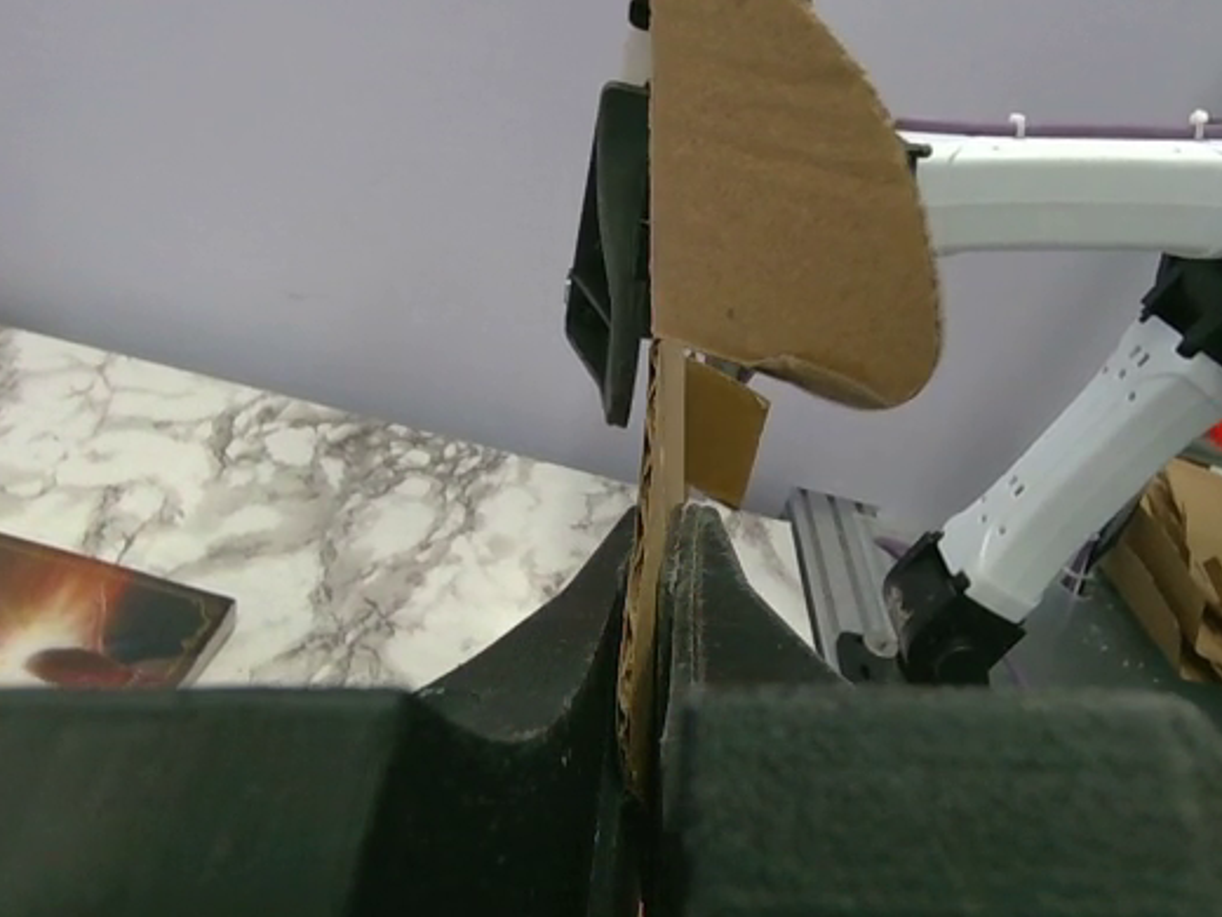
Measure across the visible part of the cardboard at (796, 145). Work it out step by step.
Real size ≈ 3.1 cm
Endpoints: (652, 147), (901, 144)
Size in the image = sqrt((901 - 652)^2 + (147 - 144)^2) = 249 px
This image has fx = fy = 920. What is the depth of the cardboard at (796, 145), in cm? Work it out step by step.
Depth = focal length * real size / size in the image = 920 * 3.1 / 249 = 11.5 cm
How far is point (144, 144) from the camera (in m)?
0.733
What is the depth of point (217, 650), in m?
0.534
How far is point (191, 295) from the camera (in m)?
0.792
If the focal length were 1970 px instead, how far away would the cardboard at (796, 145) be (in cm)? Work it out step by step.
Depth = focal length * real size / size in the image = 1970 * 3.1 / 249 = 24.5 cm
